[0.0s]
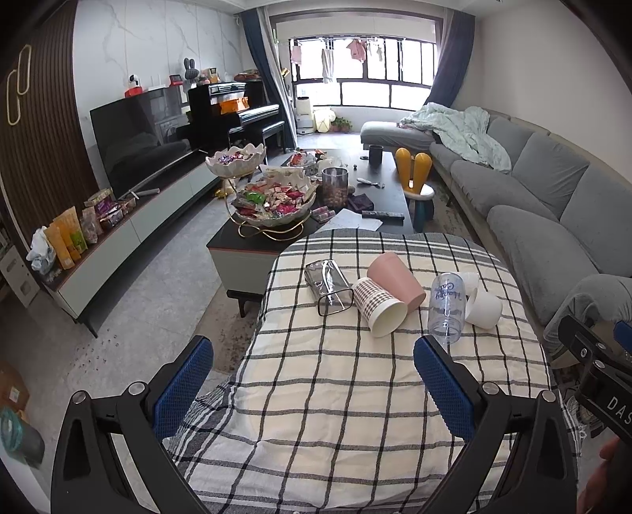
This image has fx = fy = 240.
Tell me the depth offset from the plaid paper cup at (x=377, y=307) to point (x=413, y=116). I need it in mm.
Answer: 2006 mm.
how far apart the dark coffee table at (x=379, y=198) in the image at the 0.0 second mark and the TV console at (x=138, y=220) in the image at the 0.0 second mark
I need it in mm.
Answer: 1388 mm.
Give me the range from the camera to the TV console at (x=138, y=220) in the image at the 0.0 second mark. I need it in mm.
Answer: 1204 mm.
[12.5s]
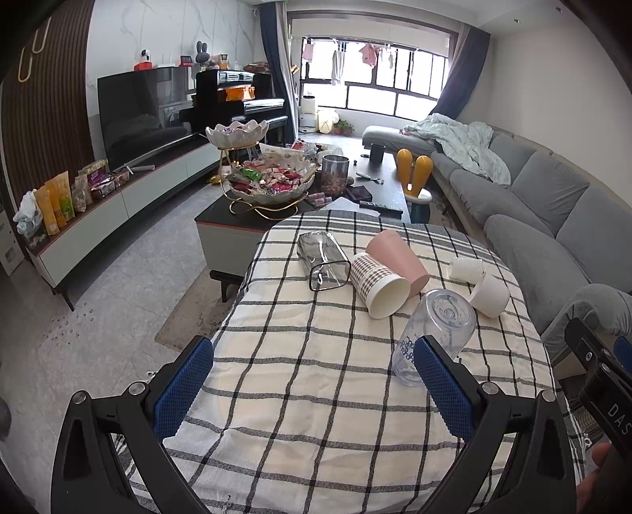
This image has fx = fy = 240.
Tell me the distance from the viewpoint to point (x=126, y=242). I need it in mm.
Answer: 1257 mm.
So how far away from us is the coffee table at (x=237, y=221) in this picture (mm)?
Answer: 698 mm.
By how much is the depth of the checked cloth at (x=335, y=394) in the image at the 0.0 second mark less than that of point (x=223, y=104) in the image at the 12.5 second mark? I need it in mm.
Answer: 1505 mm.
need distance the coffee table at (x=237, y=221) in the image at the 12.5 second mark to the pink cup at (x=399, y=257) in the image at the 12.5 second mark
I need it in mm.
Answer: 507 mm.
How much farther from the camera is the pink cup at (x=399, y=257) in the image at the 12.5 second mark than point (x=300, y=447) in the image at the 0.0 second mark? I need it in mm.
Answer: 109 mm.
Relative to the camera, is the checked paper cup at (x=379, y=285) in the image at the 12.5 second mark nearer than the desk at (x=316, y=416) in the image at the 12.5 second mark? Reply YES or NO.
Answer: NO.
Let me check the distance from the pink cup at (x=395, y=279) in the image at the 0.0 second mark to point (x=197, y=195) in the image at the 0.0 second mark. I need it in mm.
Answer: 1882 mm.
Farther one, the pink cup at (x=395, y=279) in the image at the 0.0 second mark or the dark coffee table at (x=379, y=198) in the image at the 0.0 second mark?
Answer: The dark coffee table.
